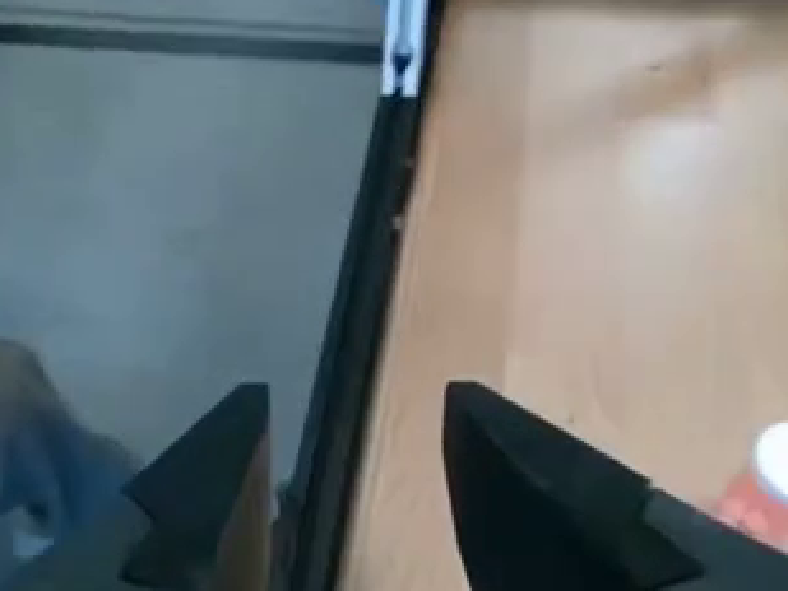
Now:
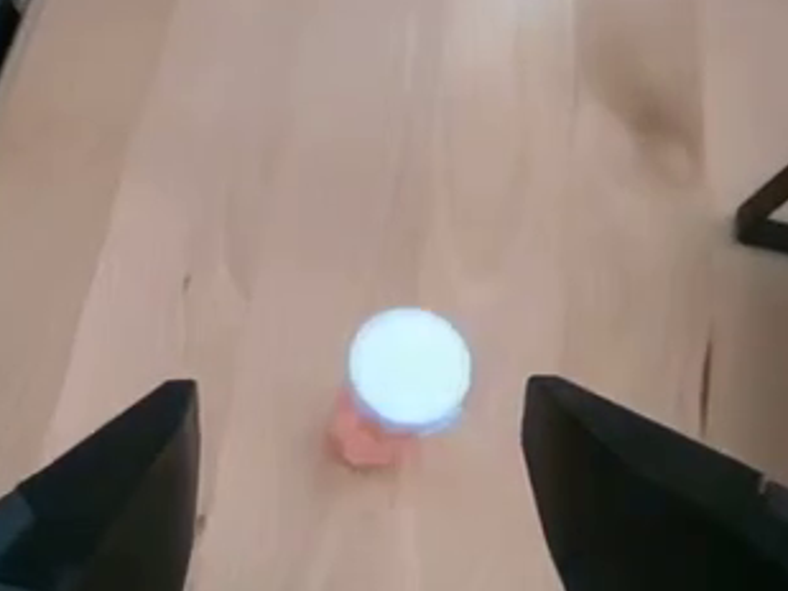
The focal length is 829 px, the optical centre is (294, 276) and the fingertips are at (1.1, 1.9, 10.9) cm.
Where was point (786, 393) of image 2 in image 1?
out of view
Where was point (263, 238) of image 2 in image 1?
[623, 386]
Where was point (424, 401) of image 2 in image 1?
out of view
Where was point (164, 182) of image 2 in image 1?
[540, 352]
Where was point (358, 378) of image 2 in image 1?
[762, 465]
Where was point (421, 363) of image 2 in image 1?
out of view
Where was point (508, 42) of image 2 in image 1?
[782, 230]
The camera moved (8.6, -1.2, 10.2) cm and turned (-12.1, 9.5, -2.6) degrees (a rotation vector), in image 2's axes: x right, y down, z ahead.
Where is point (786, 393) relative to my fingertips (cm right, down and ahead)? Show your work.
In image 1: out of view, so can't triangulate
Estimated depth ≈ 24.4 cm
Right of the camera ≈ 14.7 cm
Down from the camera ≈ 3.5 cm
From the fingertips = (right, down, depth) - fingertips = (14.7, 3.5, 24.4) - (1.1, 1.9, 10.9) = (13.6, 1.6, 13.5) cm
Would closing now pinch that exact spot? no
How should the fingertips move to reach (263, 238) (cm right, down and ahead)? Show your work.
In image 1: (623, 386)
Lens distortion: small
Without the rotation = (623, 386) rotated by (12.1, -9.5, 2.6) degrees = (469, 220)
Shift in x = 469 - 263 = 206 px
Pixels from centre = 469 - 294 = 175 px
Depth = (focal length * move right - pixels from centre * move ahead) / shift = (829 * 8.6 - 175 * 10.2) / 206 = (7129.4 - 1785) / 206 = 5344.4 / 206 = 25.9 cm
Right of the camera = (x - centre x) * depth / focal length = (263 - 294) * 25.9 / 829 = -1.0 cm
Down from the camera = (y - centre y) * depth / focal length = (238 - 276) * 25.9 / 829 = -1.2 cm
From the fingertips = (right, down, depth) - fingertips = (-1.0, -1.2, 25.9) - (1.1, 1.9, 10.9) = (-2.1, -3.1, 15.0) cm
Would closing now pinch that exact spot? no
